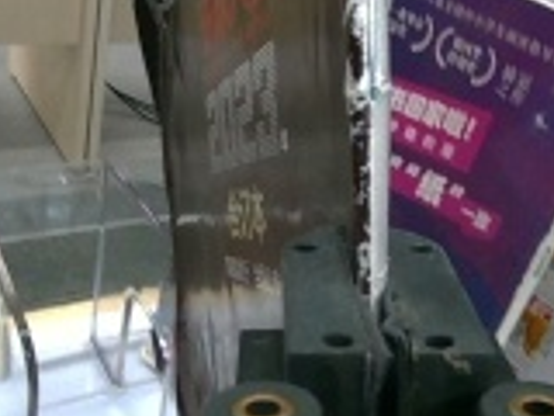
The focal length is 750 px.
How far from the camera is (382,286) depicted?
0.094 metres

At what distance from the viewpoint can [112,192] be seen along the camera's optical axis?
39.1cm

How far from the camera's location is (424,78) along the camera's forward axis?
0.285 meters

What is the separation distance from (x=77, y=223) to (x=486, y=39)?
0.734 feet

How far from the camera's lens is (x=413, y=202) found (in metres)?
0.292

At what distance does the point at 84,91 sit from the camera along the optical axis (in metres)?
1.734

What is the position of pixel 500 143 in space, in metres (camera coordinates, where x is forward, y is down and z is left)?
(0.259, -0.022, -0.077)

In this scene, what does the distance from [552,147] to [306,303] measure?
17.9 centimetres

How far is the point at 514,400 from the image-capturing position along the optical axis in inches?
2.83

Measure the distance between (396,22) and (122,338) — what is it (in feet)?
0.822

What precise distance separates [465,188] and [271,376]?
7.96 inches

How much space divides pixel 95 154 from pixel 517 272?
5.525 feet

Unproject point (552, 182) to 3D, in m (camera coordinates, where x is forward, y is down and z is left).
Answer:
(0.243, -0.008, -0.090)

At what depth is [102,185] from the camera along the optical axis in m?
0.386

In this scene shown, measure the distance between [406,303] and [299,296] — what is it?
13mm

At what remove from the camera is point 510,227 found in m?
0.256

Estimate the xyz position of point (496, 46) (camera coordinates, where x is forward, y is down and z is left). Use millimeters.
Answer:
(259, -55, -76)

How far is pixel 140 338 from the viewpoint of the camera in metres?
0.454
